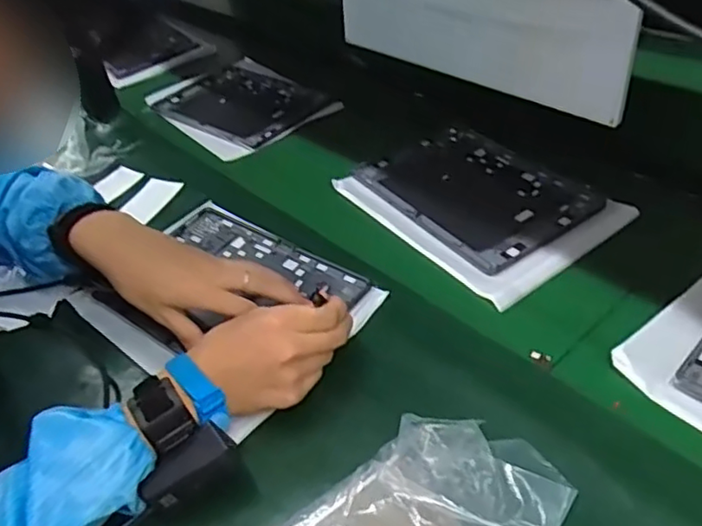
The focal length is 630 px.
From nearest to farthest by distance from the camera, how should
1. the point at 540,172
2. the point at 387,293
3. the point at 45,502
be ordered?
the point at 45,502, the point at 387,293, the point at 540,172

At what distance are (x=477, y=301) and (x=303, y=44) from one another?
1.24m

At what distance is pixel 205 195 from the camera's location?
78.0 cm

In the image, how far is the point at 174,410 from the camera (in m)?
0.47

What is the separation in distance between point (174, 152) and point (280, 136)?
0.478ft

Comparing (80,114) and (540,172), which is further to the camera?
(80,114)

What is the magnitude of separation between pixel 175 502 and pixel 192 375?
92 mm

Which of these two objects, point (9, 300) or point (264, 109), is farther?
point (264, 109)

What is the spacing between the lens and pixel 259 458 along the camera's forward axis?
511 millimetres

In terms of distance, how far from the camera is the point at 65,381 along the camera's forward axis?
605 mm

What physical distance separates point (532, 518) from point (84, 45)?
0.87m

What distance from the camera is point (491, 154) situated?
2.514 feet

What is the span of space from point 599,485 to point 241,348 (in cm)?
27.5

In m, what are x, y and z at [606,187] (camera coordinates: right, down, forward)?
(0.312, -0.093, 0.770)

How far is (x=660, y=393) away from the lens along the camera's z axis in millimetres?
486

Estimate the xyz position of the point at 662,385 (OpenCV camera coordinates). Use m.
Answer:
(0.242, 0.095, 0.489)

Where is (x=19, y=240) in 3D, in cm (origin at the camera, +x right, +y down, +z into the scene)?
(-30.9, -2.1, 59.3)

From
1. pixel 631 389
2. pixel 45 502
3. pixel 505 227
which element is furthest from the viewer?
pixel 505 227

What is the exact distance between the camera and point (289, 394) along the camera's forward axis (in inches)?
19.43

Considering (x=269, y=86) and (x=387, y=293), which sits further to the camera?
(x=269, y=86)

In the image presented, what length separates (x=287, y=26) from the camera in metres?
1.61

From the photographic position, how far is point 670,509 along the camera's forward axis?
0.41 metres

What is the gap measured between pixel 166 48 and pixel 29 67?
35.8 cm
